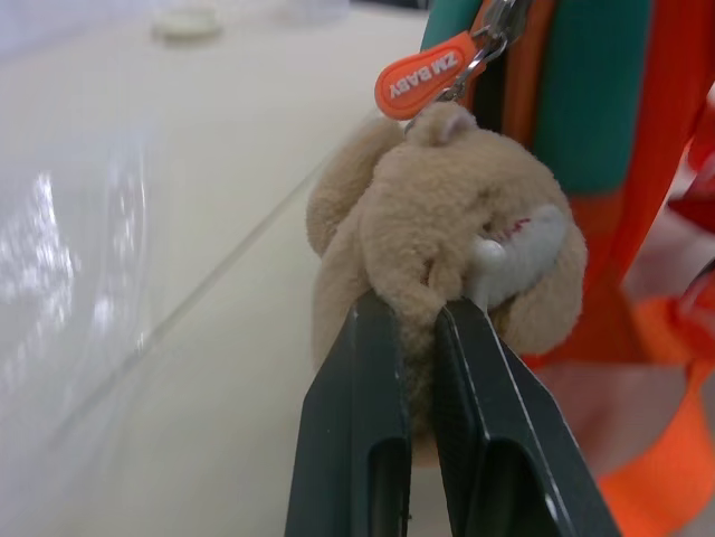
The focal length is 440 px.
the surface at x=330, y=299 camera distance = 10 cm
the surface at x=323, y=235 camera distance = 13 cm
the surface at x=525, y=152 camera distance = 10 cm
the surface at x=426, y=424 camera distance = 8 cm
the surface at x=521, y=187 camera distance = 9 cm
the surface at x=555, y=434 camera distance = 6 cm
